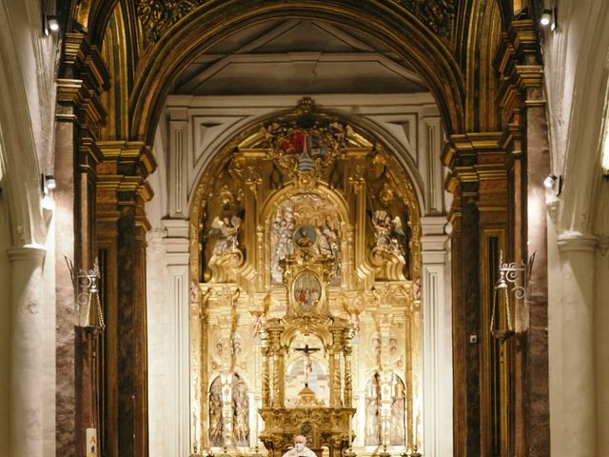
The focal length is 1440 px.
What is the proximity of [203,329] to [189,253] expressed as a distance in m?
1.30

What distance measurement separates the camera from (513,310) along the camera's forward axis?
629 inches

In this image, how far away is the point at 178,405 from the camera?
2325cm

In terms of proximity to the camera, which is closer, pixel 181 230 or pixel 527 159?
pixel 527 159

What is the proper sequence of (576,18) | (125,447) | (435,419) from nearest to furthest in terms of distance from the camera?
(576,18)
(125,447)
(435,419)

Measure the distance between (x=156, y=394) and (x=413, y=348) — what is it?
4.31 meters

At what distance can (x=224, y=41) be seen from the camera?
917 inches

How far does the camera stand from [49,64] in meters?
13.0

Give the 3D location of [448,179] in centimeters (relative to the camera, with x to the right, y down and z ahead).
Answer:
(185, -63, 1848)

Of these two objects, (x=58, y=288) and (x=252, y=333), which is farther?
(x=252, y=333)

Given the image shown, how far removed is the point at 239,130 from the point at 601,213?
12.7 meters

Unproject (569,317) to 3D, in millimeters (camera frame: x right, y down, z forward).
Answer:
(2202, 739, 12000)

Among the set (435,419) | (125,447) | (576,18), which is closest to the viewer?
(576,18)

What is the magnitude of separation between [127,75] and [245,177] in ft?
21.2

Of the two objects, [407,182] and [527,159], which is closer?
[527,159]

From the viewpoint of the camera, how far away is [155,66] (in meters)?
18.3

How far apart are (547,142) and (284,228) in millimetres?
12058

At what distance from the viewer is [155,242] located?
23.3 meters

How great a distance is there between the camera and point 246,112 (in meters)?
24.1

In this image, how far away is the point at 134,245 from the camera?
17.9m

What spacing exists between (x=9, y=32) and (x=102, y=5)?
265cm

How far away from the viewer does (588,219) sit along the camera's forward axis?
12008 millimetres

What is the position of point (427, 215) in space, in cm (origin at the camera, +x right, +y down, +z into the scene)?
(203, -21, 2378)
